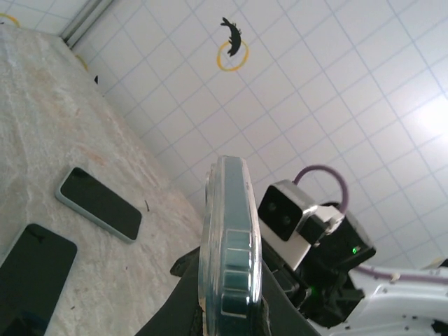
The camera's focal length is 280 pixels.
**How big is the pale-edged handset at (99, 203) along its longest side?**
About 145mm, I think.

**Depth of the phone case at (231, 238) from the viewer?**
Approximately 69mm.

